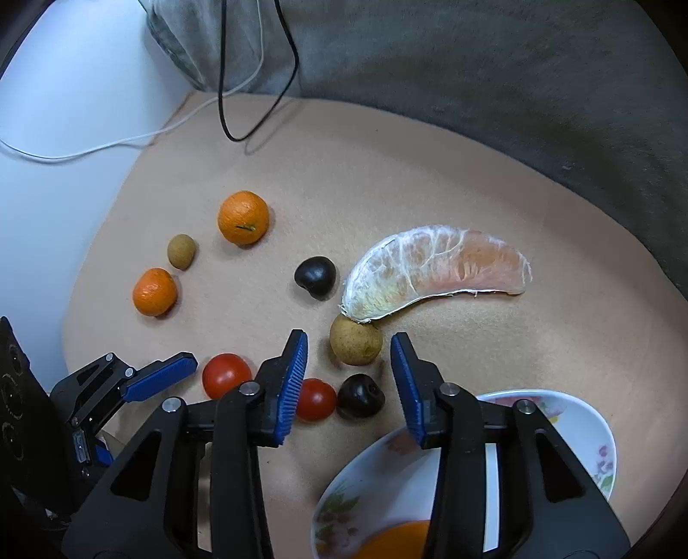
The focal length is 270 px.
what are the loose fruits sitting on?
A plain tan surface
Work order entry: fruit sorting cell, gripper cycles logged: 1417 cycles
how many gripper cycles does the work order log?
The work order logs 1417 cycles.
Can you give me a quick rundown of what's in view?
Small fruits are spread over a tan surface: two small oranges, two red tomato-like ones, two dark cherry-like ones, two round tan ones and a peeled citrus segment. A white floral dish with something orange in it is at the bottom, partly behind black gripper fingers with blue pads. Dark grey fabric and a couple of cables are along the top.
For the log: distance between the round tan longan at (356,346) and the spot at pixel (459,323)?
6.0cm
